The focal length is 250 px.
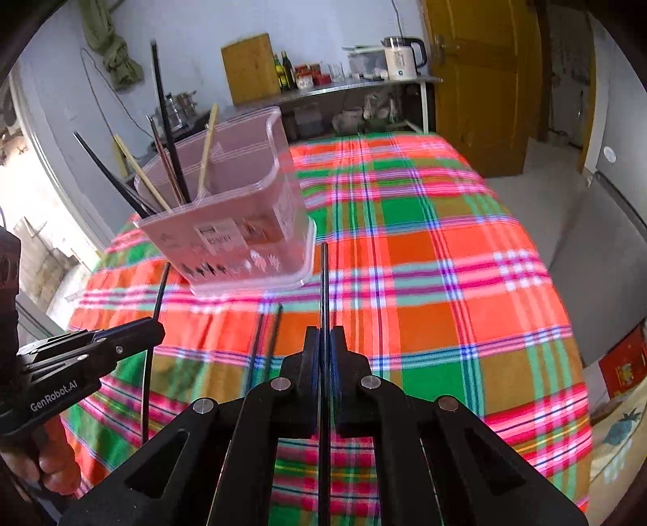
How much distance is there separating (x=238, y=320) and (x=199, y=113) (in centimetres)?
144.7

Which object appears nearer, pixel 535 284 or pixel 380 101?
pixel 535 284

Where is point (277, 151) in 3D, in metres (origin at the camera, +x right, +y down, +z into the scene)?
(-0.032, -0.088, 0.165)

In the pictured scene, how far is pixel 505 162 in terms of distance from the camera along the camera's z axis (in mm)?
1296

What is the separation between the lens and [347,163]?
0.36m

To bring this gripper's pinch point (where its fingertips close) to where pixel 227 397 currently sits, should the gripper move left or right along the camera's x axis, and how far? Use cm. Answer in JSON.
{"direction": "left", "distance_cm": 7.7}

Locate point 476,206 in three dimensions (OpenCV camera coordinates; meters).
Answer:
(0.175, -0.073, 0.234)

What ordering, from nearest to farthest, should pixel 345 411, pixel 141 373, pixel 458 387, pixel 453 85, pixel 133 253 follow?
pixel 345 411 → pixel 458 387 → pixel 141 373 → pixel 133 253 → pixel 453 85

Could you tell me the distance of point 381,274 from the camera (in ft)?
0.70

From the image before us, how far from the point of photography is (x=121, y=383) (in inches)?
7.62

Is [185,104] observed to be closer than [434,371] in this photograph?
No

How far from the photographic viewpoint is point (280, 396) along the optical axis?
2.84 inches

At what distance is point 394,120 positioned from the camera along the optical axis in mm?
1295

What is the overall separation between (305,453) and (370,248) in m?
0.19

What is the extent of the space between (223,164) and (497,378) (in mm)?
268

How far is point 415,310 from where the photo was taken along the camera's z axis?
18.4 cm

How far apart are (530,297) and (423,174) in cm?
20.3

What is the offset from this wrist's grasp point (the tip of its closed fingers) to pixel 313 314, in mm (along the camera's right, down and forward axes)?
(-8, 0, 77)

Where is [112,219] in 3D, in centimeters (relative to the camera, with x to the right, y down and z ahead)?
(-116.5, -29.1, 100.1)

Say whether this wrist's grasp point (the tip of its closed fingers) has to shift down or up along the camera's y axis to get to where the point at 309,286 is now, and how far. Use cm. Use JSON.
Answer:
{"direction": "up", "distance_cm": 2.3}

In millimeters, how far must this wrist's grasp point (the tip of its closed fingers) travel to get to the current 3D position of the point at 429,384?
84

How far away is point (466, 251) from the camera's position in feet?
0.67

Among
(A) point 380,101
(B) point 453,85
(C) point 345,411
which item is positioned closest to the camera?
(C) point 345,411

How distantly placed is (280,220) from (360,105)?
1505 mm

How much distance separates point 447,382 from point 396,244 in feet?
0.45

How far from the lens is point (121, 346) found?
4.37 inches

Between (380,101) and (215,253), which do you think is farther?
(380,101)
